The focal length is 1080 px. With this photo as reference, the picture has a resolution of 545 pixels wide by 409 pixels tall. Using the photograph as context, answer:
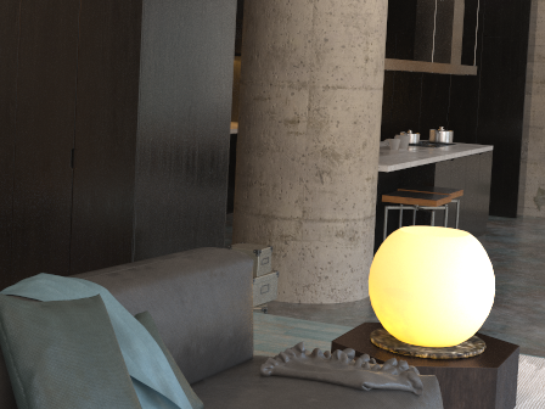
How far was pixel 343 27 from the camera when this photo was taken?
7.56 m

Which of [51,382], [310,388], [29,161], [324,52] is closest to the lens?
[51,382]

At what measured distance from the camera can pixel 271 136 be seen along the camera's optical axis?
25.3 ft

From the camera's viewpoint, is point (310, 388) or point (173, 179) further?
point (173, 179)

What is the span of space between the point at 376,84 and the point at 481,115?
5521mm

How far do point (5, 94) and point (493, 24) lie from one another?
8.51m

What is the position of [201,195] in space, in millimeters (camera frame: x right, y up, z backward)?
(-389, 52, -5932)

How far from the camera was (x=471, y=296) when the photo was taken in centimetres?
379

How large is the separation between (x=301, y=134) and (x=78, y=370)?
555cm

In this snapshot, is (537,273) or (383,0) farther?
(537,273)

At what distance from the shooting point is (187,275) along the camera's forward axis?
2885 millimetres

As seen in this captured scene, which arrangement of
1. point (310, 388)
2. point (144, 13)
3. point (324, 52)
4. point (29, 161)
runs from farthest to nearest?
point (324, 52) > point (29, 161) > point (144, 13) > point (310, 388)

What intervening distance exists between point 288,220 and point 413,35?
6250 millimetres

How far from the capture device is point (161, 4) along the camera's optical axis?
534cm

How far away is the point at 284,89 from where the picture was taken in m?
7.62

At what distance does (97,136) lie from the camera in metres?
5.37

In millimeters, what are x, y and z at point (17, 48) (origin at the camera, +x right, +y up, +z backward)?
(-1307, 803, -5521)

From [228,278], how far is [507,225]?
31.9ft

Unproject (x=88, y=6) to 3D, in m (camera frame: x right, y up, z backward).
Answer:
(-0.91, 0.98, -5.32)

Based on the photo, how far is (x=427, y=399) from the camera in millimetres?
3037

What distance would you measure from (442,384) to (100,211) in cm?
229

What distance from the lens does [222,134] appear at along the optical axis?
239 inches

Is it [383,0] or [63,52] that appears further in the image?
[383,0]
